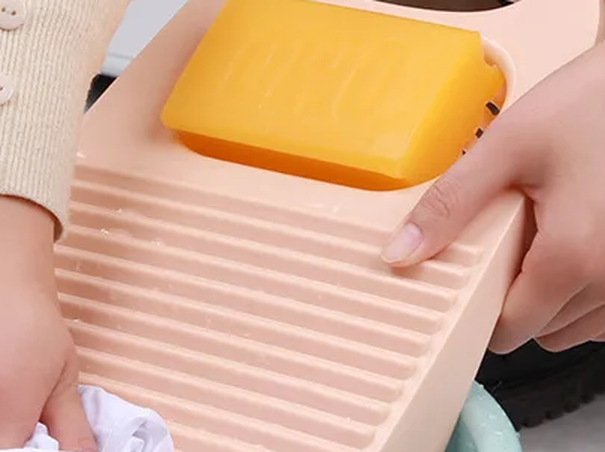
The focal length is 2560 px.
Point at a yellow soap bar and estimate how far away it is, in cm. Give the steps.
Pixel: (332, 91)
Edge pixels: (180, 82), (496, 100)
Apparent size = sqrt((496 - 180)^2 + (100 - 82)^2) = 317 px
Actual size: about 11.3 cm
Depth = focal length * actual size / apparent size = 2560 * 11.3 / 317 = 91.3 cm
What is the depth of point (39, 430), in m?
0.83
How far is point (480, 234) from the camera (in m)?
0.87
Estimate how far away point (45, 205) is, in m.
0.87
